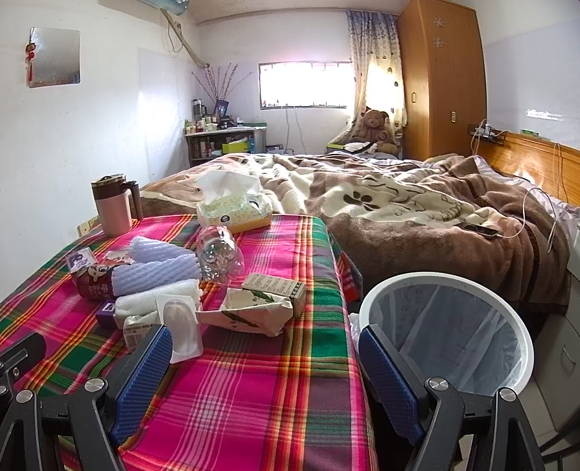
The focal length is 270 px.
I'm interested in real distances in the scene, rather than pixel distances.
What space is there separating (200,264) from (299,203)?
1.726ft

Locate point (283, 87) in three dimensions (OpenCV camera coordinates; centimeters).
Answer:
(-3.7, -154.6, 255.3)

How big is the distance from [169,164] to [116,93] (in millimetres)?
875

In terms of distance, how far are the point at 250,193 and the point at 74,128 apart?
139.0 centimetres

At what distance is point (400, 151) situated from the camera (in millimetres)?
2554

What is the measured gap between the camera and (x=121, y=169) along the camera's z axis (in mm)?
1594

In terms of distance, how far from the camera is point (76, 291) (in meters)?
0.329

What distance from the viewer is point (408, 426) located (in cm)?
6.3

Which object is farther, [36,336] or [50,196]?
[50,196]

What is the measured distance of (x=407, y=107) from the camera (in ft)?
7.492

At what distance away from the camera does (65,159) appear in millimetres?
1095

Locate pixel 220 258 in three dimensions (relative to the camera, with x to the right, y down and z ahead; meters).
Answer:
(-0.086, 0.028, 0.332)

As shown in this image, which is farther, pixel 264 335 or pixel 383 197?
pixel 383 197

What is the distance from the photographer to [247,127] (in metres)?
2.441

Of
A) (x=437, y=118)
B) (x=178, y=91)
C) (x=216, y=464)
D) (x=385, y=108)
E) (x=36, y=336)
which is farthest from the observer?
(x=385, y=108)

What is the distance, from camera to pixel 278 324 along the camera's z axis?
0.844 feet

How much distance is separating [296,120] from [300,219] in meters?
2.397

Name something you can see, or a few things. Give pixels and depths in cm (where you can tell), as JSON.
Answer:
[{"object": "clear blister pack", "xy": [179, 322]}, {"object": "brown blanket", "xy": [424, 212], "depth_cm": 83.3}, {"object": "white lined bin", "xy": [525, 341]}, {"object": "wardrobe", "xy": [442, 79], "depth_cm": 161.3}]
